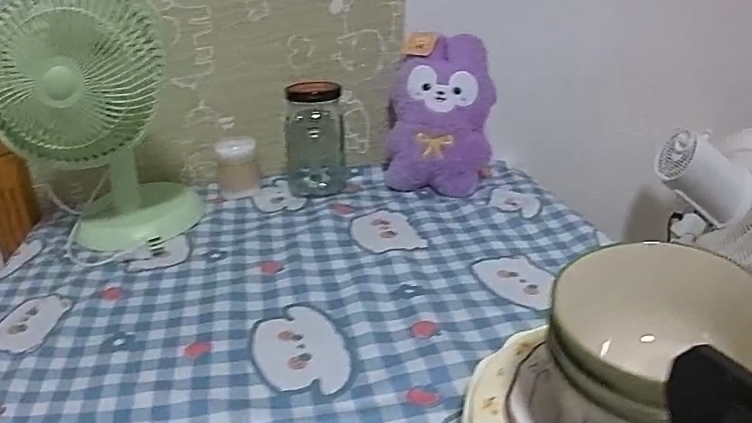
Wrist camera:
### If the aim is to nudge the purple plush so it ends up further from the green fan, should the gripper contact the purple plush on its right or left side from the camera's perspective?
Left

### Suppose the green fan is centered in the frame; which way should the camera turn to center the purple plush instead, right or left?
Right

